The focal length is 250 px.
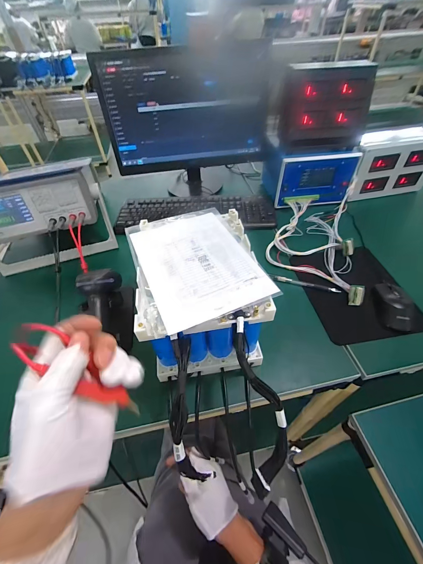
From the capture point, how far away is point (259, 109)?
2.309 feet

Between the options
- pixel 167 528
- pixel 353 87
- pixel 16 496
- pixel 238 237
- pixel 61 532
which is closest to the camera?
pixel 16 496

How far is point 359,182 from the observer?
695mm

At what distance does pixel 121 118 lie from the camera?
660 millimetres

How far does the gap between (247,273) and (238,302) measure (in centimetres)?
5.2

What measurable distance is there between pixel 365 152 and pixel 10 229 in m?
0.851

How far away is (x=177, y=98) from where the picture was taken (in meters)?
0.662

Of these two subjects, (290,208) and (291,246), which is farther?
(290,208)

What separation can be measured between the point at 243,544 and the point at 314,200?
0.731 m

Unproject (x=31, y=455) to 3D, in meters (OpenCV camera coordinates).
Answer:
(-0.119, 0.114, 0.167)

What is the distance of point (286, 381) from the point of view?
0.448 m

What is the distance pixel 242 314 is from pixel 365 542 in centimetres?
74.3

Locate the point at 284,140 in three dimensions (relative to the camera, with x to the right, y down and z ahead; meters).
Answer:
(0.190, -0.367, 0.658)

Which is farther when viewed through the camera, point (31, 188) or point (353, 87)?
point (353, 87)

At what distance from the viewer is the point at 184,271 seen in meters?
0.365

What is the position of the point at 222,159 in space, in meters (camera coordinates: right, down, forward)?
(0.035, -0.380, 0.783)

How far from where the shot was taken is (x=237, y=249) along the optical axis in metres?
0.390

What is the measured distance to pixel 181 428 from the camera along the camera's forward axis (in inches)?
10.56

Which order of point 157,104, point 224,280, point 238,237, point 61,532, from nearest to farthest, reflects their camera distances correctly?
point 61,532
point 224,280
point 238,237
point 157,104

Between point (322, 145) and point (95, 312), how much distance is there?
26.48 inches

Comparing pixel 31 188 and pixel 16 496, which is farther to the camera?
pixel 31 188

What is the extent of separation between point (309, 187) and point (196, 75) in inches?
16.21

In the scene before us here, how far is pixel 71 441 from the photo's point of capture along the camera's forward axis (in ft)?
0.596
